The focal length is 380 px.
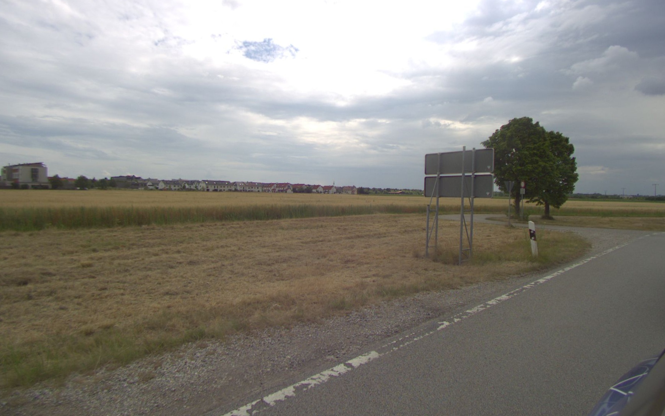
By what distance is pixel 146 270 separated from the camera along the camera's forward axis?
7.97 m

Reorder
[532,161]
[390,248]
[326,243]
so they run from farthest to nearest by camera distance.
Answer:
[532,161] > [326,243] > [390,248]

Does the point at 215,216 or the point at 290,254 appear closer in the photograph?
the point at 290,254

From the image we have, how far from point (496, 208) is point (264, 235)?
39.9 meters

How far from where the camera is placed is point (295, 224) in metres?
19.9

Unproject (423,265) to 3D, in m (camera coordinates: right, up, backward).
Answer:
(2.12, -1.30, -8.96)

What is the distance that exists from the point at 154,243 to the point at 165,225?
16.5 ft

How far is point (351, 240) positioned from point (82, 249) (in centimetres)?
847

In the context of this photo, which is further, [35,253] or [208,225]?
[208,225]

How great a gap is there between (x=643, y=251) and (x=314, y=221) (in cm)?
1469

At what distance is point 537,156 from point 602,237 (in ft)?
48.6

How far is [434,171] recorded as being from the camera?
11.2 m

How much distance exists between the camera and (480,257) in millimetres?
9870

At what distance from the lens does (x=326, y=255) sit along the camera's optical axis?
10.7 meters

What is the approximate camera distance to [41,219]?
48.1 ft

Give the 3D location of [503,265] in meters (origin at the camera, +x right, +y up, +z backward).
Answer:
(3.92, -1.26, -8.82)

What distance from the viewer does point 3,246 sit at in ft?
32.7

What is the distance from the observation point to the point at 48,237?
11.9 metres

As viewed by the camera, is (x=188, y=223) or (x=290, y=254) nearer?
(x=290, y=254)

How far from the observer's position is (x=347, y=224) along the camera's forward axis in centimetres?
1997

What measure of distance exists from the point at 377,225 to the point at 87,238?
12.9 meters

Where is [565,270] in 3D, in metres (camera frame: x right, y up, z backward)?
(5.02, -1.30, -8.35)

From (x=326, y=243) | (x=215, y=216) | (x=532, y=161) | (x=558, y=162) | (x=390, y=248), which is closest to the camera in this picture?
(x=390, y=248)
